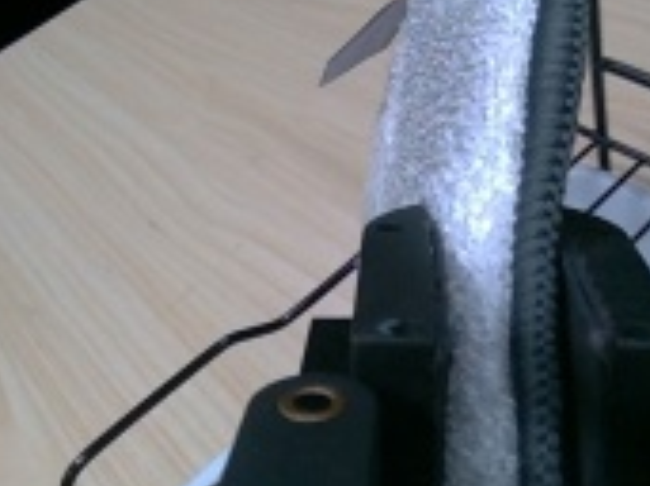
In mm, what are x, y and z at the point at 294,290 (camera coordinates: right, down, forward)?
(-10, 17, 308)

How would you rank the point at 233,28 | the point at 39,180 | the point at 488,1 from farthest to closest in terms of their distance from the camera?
the point at 233,28
the point at 39,180
the point at 488,1

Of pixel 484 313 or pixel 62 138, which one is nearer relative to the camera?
pixel 484 313

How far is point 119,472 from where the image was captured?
0.280 meters

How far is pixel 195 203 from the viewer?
358 millimetres

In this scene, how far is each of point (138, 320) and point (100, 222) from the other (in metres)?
0.065

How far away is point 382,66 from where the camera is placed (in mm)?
380

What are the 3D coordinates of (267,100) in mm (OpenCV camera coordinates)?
(-26, -67, 391)

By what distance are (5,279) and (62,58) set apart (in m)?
0.165

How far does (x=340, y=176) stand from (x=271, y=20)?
136 mm

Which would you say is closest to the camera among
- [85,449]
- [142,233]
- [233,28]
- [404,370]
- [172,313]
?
[404,370]

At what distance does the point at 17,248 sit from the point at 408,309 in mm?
327

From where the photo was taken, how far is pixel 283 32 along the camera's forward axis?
0.427 m

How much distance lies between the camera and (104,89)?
44.1 cm

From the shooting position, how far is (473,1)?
11.3cm

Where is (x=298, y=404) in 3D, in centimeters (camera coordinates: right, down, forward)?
(-0.2, 1.4, 7.2)

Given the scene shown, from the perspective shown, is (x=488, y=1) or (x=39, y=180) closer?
(x=488, y=1)

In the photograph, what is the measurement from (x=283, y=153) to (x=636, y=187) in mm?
156

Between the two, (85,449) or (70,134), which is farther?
(70,134)

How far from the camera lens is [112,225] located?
36.5 centimetres

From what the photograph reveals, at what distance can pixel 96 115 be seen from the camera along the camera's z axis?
16.77 inches

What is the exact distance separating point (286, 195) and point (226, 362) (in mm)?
80

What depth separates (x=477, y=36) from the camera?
0.354 ft
